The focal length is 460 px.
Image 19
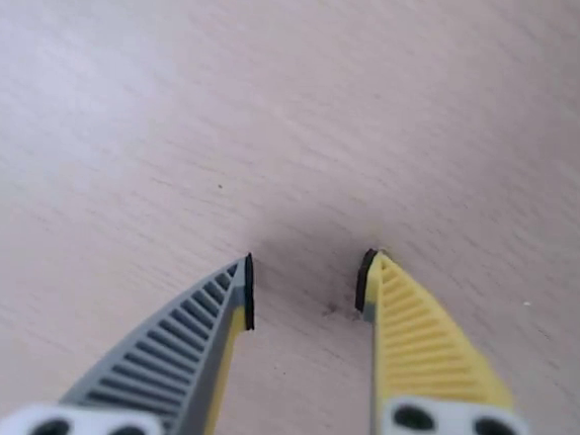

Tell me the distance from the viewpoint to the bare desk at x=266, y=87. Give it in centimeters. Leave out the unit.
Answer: 10.7
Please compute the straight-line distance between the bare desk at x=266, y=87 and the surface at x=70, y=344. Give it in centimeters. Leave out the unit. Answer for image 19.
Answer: 9.6
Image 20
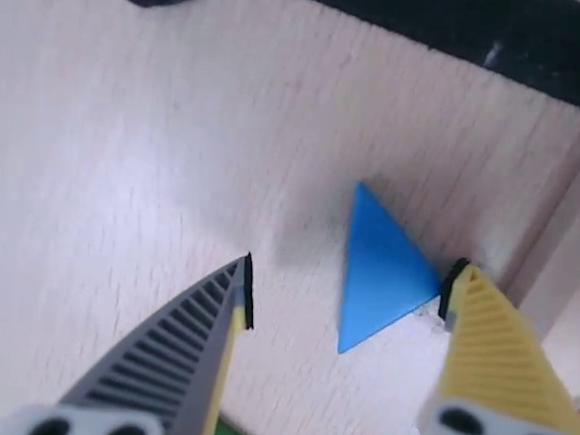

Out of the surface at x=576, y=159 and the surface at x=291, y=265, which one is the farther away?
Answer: surface at x=291, y=265
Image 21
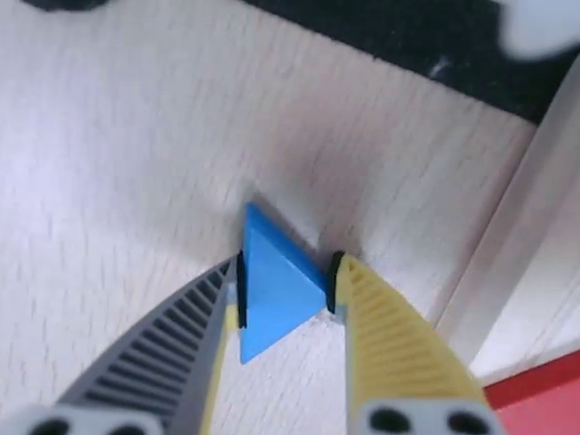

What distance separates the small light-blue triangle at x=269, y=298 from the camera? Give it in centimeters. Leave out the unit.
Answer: 11.7
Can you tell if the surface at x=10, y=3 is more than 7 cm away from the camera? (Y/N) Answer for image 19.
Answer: Y
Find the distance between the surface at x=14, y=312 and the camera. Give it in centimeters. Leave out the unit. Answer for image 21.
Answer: 11.9
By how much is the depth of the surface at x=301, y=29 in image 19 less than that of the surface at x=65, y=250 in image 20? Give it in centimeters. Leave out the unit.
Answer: 3.1
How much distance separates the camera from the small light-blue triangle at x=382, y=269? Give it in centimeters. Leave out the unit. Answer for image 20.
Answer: 11.8
